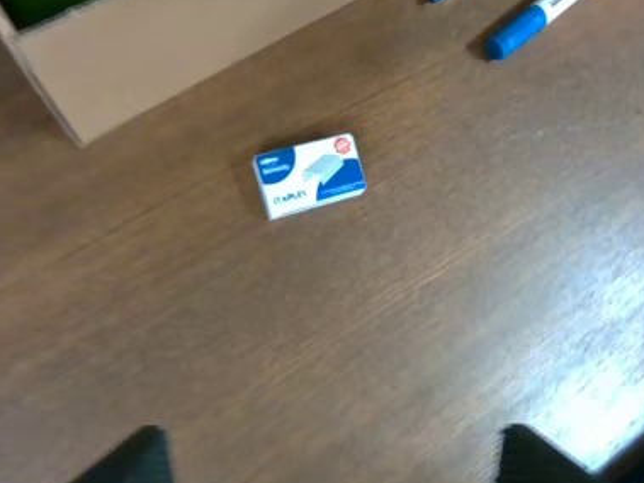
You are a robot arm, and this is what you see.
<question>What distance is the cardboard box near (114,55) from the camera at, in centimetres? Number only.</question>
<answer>21.6</answer>
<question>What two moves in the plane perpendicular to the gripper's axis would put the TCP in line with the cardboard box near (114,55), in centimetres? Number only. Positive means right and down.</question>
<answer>-8.8, -4.9</answer>
